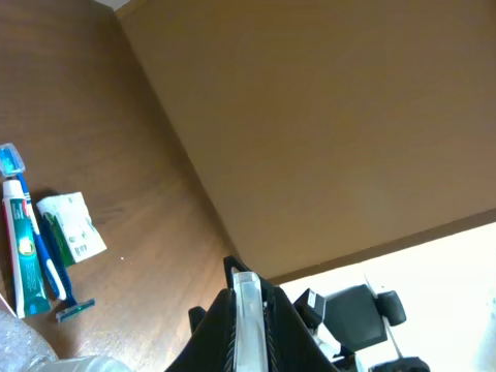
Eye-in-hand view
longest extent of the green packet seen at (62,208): 8.4 centimeters
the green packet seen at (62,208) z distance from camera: 40.4 centimeters
